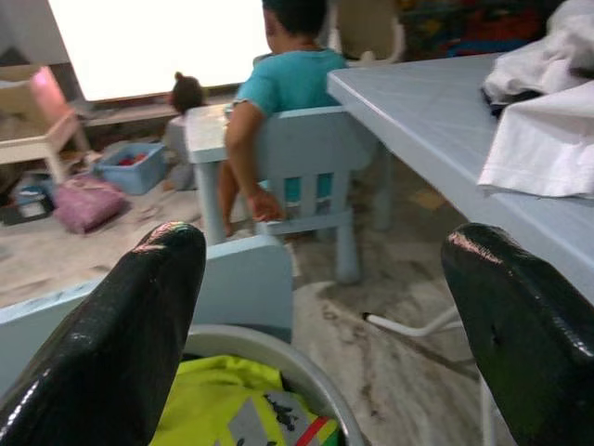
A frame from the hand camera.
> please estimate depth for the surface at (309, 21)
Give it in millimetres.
917 millimetres.
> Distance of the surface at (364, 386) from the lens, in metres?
0.922 metres.
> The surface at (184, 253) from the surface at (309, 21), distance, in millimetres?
969 millimetres.
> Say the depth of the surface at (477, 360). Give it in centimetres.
8.7 centimetres.
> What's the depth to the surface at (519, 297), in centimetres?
6.9 centimetres.
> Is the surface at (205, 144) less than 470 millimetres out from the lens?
No.
